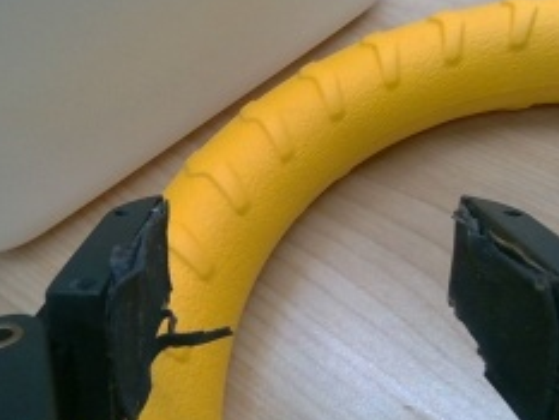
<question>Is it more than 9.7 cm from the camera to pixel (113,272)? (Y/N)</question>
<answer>N.</answer>
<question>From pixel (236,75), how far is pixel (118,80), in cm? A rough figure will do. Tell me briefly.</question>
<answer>Roughly 5 cm in a straight line.</answer>
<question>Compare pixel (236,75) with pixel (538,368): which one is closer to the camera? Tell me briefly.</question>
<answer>Pixel (538,368), it seems.</answer>
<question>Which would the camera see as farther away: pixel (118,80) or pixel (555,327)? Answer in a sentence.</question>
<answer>I'd go with pixel (118,80).</answer>
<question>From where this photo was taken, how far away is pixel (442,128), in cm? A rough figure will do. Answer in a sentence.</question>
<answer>It's roughly 21 cm from the lens.</answer>
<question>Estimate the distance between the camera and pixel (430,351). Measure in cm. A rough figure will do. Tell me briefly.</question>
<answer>16 cm or so.</answer>
